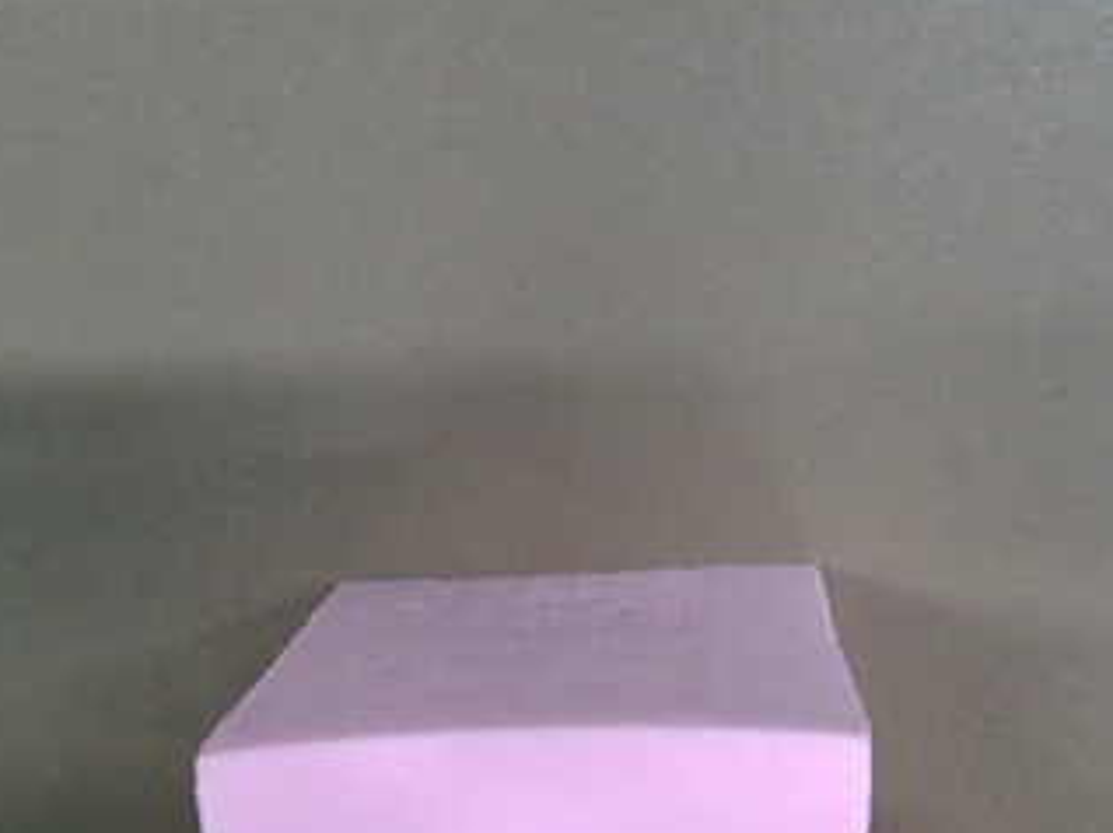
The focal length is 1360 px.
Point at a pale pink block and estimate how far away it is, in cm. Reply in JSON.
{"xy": [488, 775], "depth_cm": 12.0}
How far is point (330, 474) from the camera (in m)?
0.18
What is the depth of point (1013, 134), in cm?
16.7
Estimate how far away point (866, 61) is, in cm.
16.7
